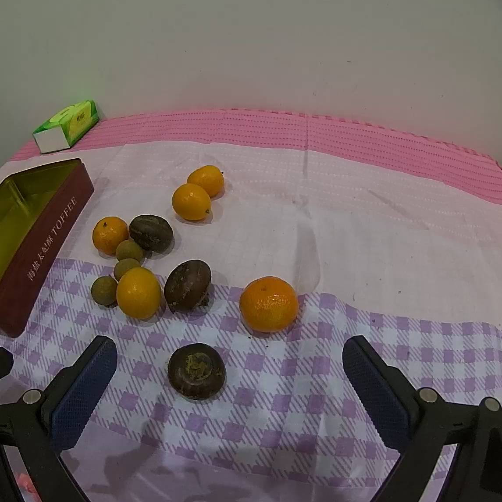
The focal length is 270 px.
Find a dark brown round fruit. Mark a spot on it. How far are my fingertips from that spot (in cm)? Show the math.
Where the fingertips would meet: at (232, 333), depth ≈ 12.9 cm
Dark brown round fruit: at (188, 281), depth ≈ 19.1 cm
Ahead = object depth - fingertip depth = 19.1 - 12.9 = 6.2 cm
Right of the fingertips ≈ -3.0 cm
Down from the fingertips ≈ -2.1 cm
Distance = sqrt(ahead^2 + right^2 + down^2) = sqrt(6.2^2 + (-3.0)^2 + (-2.1)^2) = 7.2 cm
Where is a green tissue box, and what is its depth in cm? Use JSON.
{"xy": [62, 131], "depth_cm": 41.4}
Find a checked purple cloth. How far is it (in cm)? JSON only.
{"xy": [288, 416], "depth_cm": 15.2}
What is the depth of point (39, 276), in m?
0.23
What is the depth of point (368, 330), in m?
0.19
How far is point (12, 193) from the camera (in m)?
0.33
